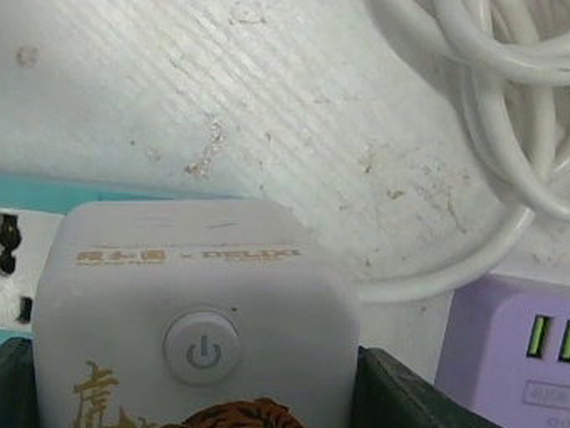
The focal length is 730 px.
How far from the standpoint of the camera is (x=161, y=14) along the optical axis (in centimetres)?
22.1

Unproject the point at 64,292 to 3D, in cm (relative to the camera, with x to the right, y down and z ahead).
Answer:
(-3.7, 1.3, 11.8)

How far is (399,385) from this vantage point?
0.11 metres

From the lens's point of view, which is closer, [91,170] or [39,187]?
[39,187]

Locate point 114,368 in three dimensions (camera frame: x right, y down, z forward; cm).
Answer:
(-2.9, 2.6, 11.9)

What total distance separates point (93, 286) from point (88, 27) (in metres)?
0.12

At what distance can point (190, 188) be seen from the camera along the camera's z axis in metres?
0.23

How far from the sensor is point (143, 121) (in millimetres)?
223

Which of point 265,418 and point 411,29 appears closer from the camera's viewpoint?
point 265,418

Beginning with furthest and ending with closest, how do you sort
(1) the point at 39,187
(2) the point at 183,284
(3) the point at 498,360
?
1. (3) the point at 498,360
2. (1) the point at 39,187
3. (2) the point at 183,284

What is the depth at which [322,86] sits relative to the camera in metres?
0.23

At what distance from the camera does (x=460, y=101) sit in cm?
23.4

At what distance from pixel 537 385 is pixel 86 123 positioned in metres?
0.15

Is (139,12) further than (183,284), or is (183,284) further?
(139,12)

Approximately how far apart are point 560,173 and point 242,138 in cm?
9.9

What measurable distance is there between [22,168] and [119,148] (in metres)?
0.03

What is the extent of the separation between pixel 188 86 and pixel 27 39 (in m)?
0.05

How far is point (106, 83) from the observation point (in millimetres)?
220

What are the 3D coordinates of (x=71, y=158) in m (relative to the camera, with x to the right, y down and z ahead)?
(-0.066, -0.017, 0.221)

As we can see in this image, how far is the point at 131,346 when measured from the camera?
0.390 feet

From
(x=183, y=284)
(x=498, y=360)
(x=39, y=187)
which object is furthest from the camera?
(x=498, y=360)

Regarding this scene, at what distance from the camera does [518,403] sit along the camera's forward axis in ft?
0.70

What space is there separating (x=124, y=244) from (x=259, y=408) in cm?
3.7
